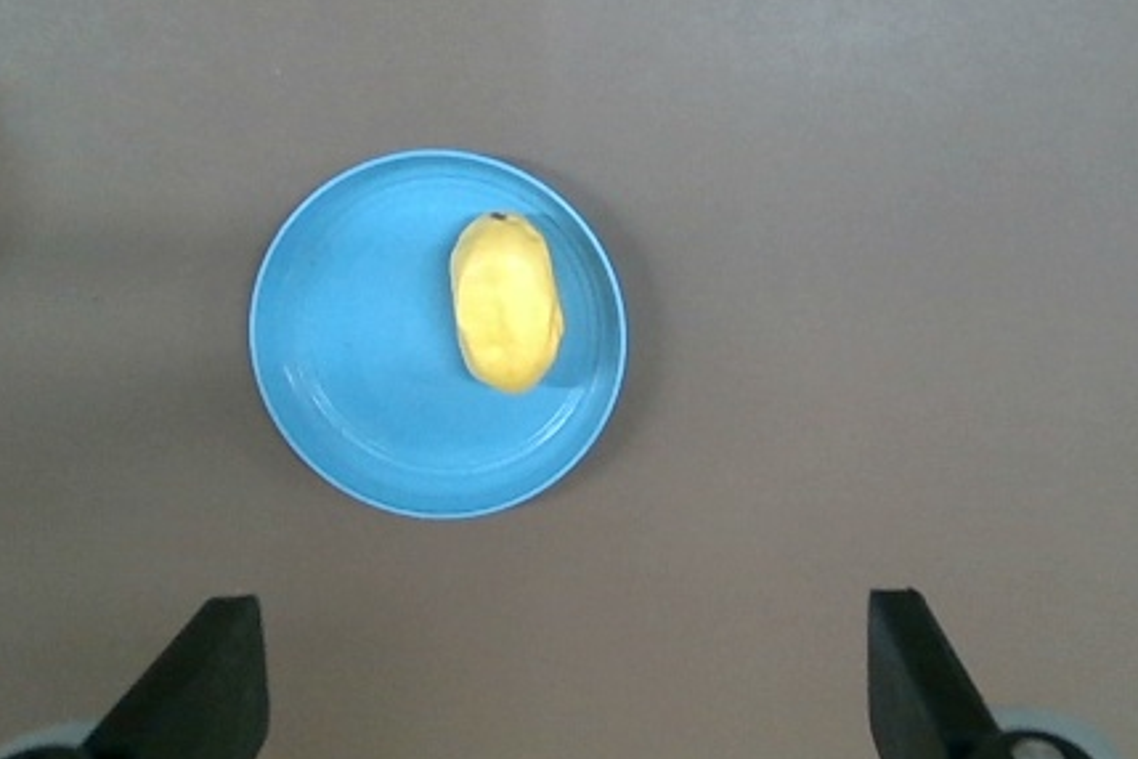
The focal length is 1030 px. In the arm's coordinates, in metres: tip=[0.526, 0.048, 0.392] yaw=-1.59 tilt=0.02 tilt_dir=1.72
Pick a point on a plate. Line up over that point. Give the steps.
Plate: pixel (367, 386)
Spot straight below the gripper: (620, 261)
Offset right in the image ≈ -0.139 m
Offset up in the image ≈ -0.068 m
Image right, in the arm's axes = (cos(yaw), sin(yaw)) = (cos(-1.59), sin(-1.59)) = (-0.019, -1.000)
Image up, in the arm's axes = (-sin(yaw), cos(yaw)) = (1.000, -0.019)
Move = offset right × image right + offset up × image up = -0.139 × (-0.019, -1.000) + (-0.068) × (1.000, -0.019) = (-0.065, 0.140) m
Target = tip + move = (0.526, 0.048) + (-0.065, 0.140) = (0.461, 0.188) m
Distance to move = √((-0.065)² + 0.140²) = 0.154 m
Lined up already (within 0.02 m)? 0.154 ≥ 0.02, so no
